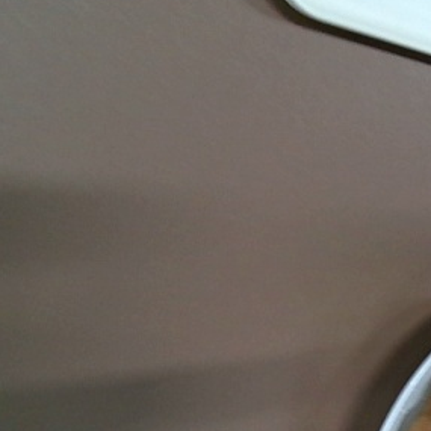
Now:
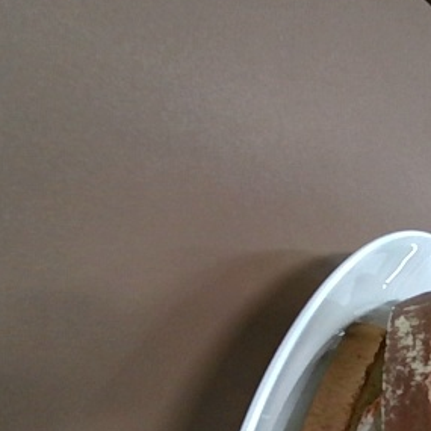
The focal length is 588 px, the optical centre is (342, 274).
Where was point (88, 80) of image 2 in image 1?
[358, 235]
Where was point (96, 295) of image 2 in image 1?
[347, 326]
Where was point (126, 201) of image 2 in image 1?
[365, 285]
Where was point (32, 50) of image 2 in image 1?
[338, 229]
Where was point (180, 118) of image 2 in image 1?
[396, 241]
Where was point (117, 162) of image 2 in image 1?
[364, 268]
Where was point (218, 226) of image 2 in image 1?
[407, 289]
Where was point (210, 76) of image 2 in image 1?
[415, 216]
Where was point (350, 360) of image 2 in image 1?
out of view
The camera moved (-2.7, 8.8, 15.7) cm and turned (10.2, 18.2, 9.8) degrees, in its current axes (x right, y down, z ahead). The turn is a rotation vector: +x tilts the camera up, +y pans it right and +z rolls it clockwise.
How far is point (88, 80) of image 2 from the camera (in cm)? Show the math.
Match in image 1: (358, 235)
Lens distortion: small
With the camera's turn undone = (358, 235) rotated by (-10.2, -18.2, -9.8) degrees = (168, 355)
Disparity in y = 355 − 80 = 275 px
Pixels from centre = 355 − 274 = 81 px
Depth = (focal length × move down − pixels from centre × move ahead) ÷ disparity = (588 × 8.8 − 81 × 15.7) ÷ 275 = (5174.4 − 1271.7) ÷ 275 = 3902.7 ÷ 275 = 14.2 cm
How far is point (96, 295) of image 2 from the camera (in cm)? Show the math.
Match in image 1: (347, 326)
Lens distortion: small
With the camera's turn undone = (347, 326) rotated by (-10.2, -18.2, -9.8) degrees = (171, 455)
Disparity in y = 455 − 295 = 160 px
Pixels from centre = 455 − 274 = 181 px
Depth = (focal length × move down − pixels from centre × move ahead) ÷ disparity = (588 × 8.8 − 181 × 15.7) ÷ 160 = (5174.4 − 2841.7) ÷ 160 = 2332.7 ÷ 160 = 14.6 cm
